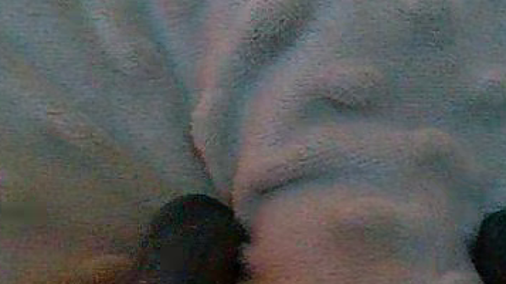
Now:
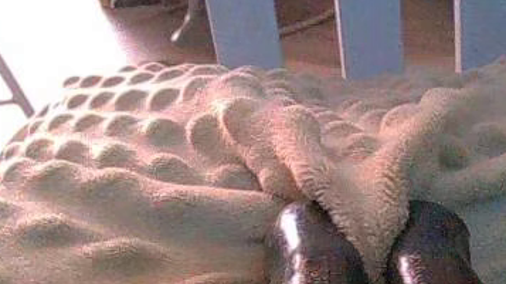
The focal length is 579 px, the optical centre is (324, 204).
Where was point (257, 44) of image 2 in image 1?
out of view
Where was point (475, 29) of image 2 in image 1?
out of view
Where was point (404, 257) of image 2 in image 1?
moved
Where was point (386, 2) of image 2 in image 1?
out of view
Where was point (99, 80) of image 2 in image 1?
out of view
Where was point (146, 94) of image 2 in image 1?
out of view
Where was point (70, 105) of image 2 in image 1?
out of view
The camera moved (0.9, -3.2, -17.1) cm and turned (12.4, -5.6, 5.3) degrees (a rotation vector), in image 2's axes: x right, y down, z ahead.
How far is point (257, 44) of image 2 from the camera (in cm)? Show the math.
In image 1: out of view, so can't triangulate
Estimated depth ≈ 38.8 cm
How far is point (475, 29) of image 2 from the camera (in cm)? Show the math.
In image 1: out of view, so can't triangulate
Estimated depth ≈ 41.3 cm
